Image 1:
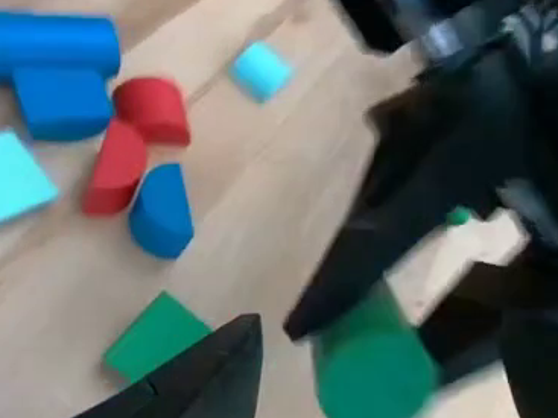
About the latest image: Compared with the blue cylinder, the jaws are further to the right in the image.
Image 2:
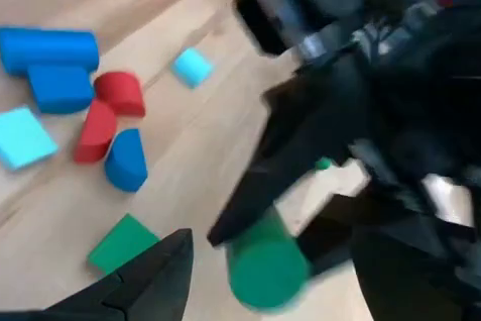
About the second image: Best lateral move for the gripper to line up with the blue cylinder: left.
